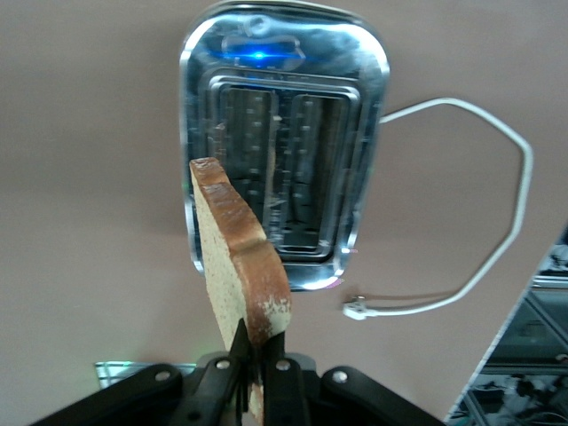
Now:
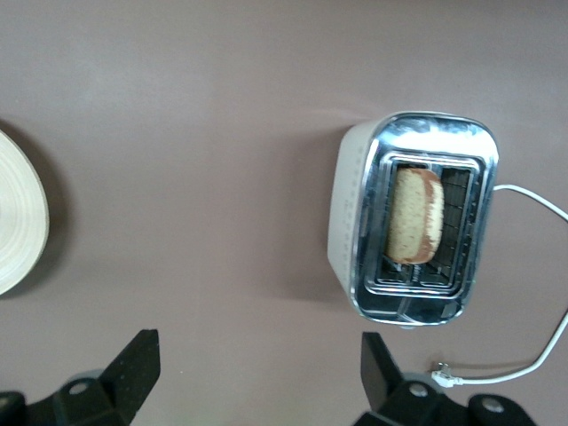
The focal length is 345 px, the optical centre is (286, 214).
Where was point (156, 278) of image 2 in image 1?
[17, 216]
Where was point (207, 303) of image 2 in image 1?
[85, 241]
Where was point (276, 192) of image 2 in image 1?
[139, 110]
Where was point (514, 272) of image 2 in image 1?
[445, 205]
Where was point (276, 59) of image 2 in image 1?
out of view
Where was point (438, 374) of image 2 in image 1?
[351, 306]
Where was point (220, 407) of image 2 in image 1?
[127, 336]
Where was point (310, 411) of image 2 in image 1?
[220, 337]
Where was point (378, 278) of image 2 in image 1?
hidden
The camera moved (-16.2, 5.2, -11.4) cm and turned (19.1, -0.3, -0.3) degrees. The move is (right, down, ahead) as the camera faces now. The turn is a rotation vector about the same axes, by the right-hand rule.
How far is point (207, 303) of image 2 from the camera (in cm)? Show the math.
In image 1: (85, 241)
Lens distortion: small
Corrected for the turn = (85, 241) rotated by (-19.1, 0.3, 0.3) degrees = (70, 363)
Disparity in x = 70 - 207 = -137 px
Pixels from centre = 70 - 286 = -216 px
Depth = (focal length * move right - pixels from centre * move ahead) / disparity = (345 * (-16.2) - (-216) * (-11.4)) / (-137) = (-5589 - 2462.4) / (-137) = -8051.4 / (-137) = 58.8 cm
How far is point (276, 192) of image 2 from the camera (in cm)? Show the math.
In image 1: (139, 110)
Lens distortion: small
Corrected for the turn = (139, 110) rotated by (-19.1, 0.3, 0.3) degrees = (147, 227)
Disparity in x = 147 - 276 = -129 px
Pixels from centre = 147 - 286 = -139 px
Depth = (focal length * move right - pixels from centre * move ahead) / disparity = (345 * (-16.2) - (-139) * (-11.4)) / (-129) = (-5589 - 1584.6) / (-129) = -7173.6 / (-129) = 55.6 cm
